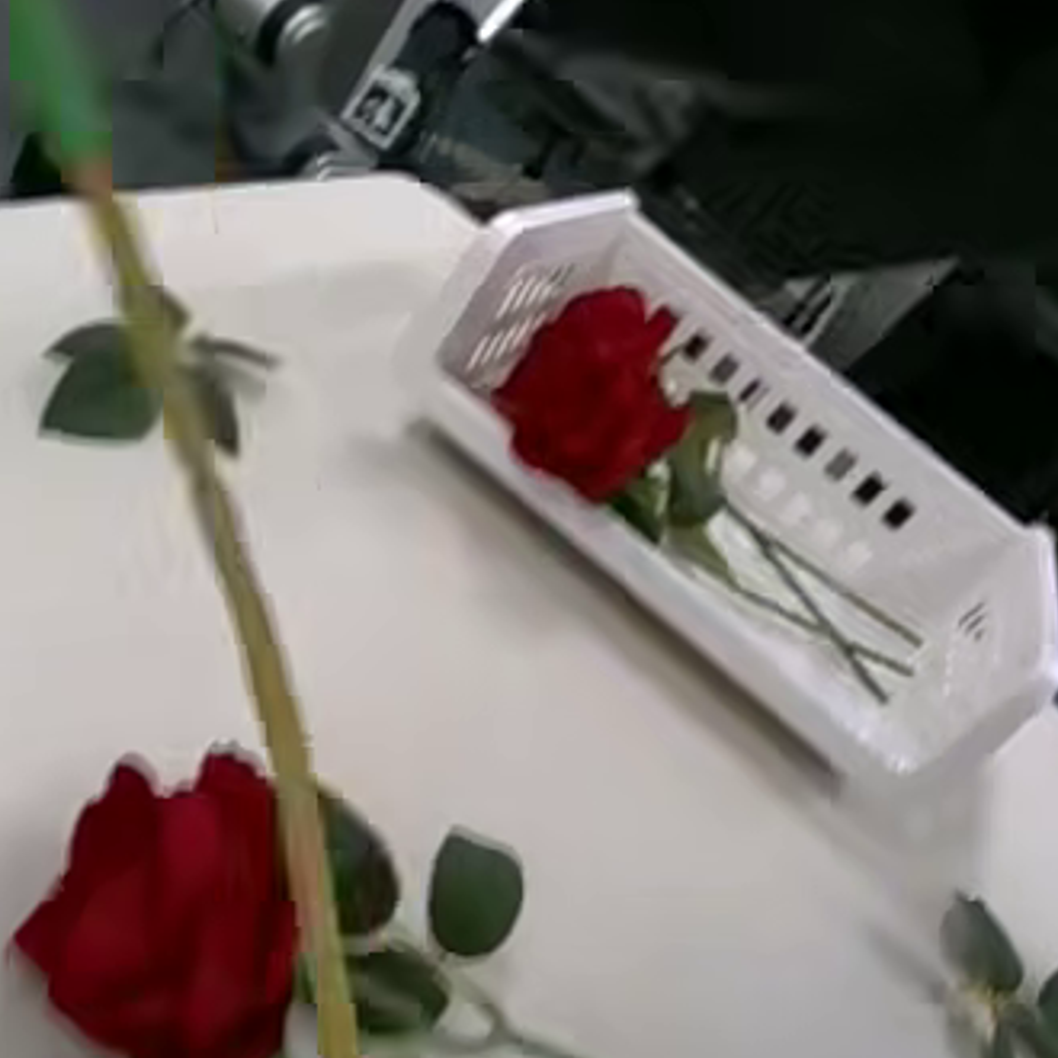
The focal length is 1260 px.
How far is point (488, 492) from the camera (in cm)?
69.9
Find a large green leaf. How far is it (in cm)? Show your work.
Pixel: (472, 896)
Opposite edges: (463, 957), (486, 840)
Span in pixels = √((486 − 463)² + (957 − 840)²) = 119 px
Physical span ≈ 3.8 cm
Distance = focal length × physical span ÷ span in pixels = 1260 × 3.8 ÷ 119 = 40.2 cm
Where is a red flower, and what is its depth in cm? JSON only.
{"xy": [184, 937], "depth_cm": 30.9}
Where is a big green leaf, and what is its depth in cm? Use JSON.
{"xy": [969, 937], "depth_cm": 61.1}
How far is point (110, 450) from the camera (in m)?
0.536
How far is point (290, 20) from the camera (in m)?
1.983
